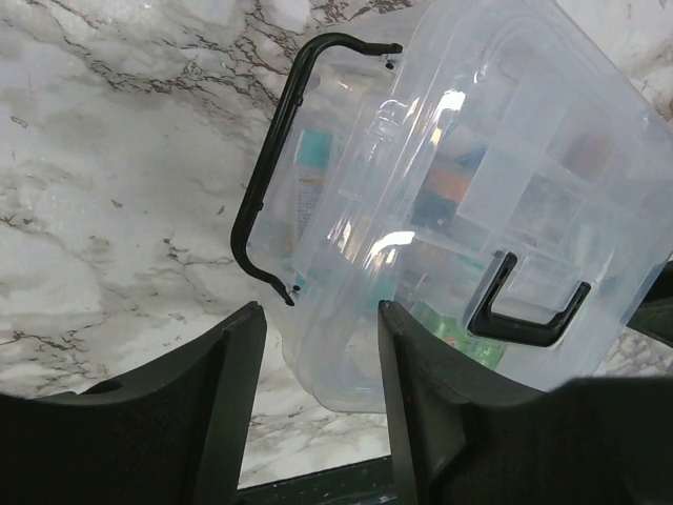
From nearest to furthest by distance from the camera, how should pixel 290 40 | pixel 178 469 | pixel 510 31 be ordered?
pixel 178 469
pixel 510 31
pixel 290 40

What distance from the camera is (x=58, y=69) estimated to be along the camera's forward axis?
7.33 inches

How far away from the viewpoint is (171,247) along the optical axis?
24.2 centimetres

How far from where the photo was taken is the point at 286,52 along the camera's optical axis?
0.228 m

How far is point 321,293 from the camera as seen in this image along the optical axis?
161 millimetres

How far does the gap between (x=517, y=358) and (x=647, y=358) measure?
0.616 m

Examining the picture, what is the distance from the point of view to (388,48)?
15.6 centimetres

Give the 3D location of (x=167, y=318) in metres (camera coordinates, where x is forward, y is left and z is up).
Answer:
(0.258, 0.109, -0.038)

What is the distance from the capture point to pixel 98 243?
0.730ft

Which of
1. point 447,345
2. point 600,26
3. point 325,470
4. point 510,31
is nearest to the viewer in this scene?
point 447,345

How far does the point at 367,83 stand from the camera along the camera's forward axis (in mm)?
258

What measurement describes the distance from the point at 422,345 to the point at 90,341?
221 millimetres

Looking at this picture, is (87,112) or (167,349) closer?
(87,112)

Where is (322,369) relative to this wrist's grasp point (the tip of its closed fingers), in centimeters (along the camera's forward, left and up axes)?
(1.4, 0.0, -2.6)

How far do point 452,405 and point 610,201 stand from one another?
0.632ft

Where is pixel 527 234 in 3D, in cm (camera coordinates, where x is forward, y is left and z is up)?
(17.8, -8.1, 1.0)

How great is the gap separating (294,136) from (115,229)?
11.5cm

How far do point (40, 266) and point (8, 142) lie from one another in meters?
0.063

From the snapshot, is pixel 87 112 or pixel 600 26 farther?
pixel 600 26

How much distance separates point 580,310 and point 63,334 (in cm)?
29.1

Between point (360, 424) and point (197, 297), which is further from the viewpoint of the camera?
point (360, 424)

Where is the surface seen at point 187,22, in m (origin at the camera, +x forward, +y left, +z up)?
(0.202, 0.076, 0.116)

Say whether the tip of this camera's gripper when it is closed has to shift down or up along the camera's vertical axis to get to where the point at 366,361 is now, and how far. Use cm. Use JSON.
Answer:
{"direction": "down", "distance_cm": 2.5}

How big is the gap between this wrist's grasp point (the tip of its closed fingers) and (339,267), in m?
0.017

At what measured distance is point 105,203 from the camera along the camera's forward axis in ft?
0.711

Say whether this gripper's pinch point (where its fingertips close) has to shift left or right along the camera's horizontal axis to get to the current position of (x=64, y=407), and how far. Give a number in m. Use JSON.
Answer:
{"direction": "left", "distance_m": 0.021}

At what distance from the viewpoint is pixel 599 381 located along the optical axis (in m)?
0.035
